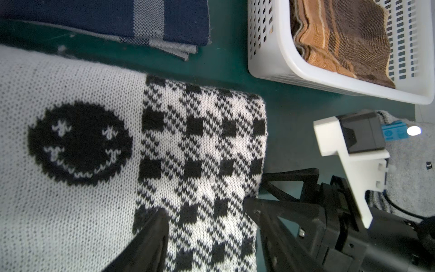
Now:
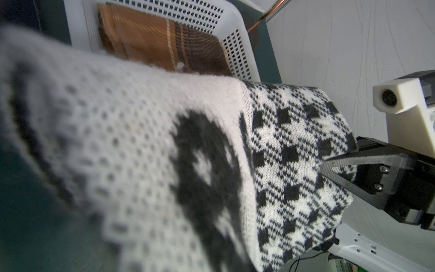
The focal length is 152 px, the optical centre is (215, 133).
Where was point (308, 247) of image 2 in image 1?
moved
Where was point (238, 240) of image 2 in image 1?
moved
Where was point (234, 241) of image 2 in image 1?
moved
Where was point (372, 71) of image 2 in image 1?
out of view
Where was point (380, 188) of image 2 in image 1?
moved
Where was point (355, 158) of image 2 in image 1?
moved
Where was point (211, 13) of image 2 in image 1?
out of view
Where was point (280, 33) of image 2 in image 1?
out of view
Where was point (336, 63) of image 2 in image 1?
out of view
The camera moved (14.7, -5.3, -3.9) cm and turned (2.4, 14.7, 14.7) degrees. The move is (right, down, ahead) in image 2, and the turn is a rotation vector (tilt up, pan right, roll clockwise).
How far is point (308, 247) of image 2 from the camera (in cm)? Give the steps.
In image 1: it moved, so can't triangulate
Depth by eye ≈ 20.5 cm
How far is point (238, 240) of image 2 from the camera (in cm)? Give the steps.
In image 1: it moved, so can't triangulate
Depth by eye ≈ 8.6 cm
